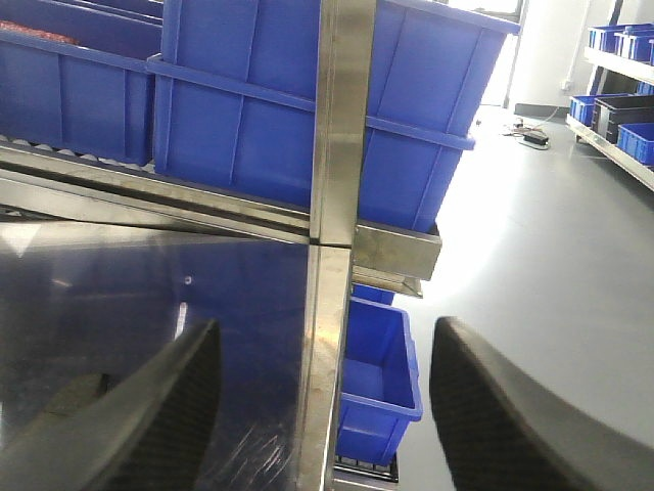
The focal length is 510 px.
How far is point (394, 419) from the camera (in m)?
1.05
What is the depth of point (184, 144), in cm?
77.4
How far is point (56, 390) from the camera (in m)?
0.44
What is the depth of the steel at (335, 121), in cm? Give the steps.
True size ≈ 6.1 cm
Edge pixels: (316, 121), (364, 123)
Size in the image = √((364 − 316)² + (123 − 121)²) = 48 px
Depth = focal length × true size / size in the image = 510 × 6.1 / 48 = 64.8 cm
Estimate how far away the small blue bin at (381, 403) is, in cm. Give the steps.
True size ≈ 40.5 cm
Edge pixels: (376, 463), (390, 307)
Size in the image = √((390 − 376)² + (463 − 307)²) = 157 px
Depth = focal length × true size / size in the image = 510 × 40.5 / 157 = 131.6 cm
